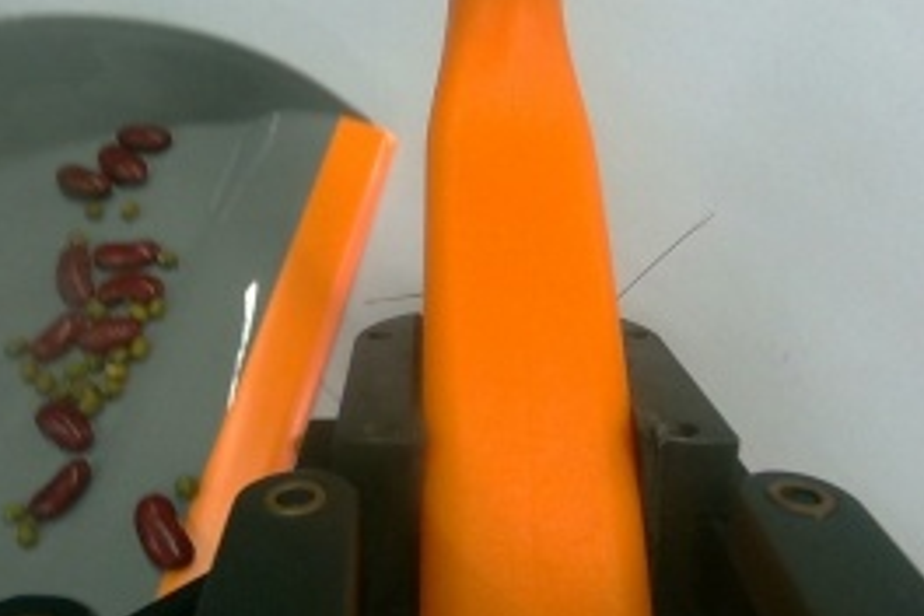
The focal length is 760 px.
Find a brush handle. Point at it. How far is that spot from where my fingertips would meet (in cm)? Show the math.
Where the fingertips would meet: pixel (492, 394), depth ≈ 11.2 cm
Brush handle: pixel (533, 593), depth ≈ 7.4 cm
Forward = object depth - fingertip depth = 7.4 - 11.2 = -3.8 cm
Right of the fingertips ≈ 0.1 cm
Down from the fingertips ≈ 1.7 cm
Distance = sqrt(forward^2 + right^2 + down^2) = sqrt((-3.8)^2 + 0.1^2 + 1.7^2) = 4.2 cm
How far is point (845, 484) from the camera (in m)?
0.164
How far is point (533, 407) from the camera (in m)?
0.084
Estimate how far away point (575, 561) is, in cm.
7.6
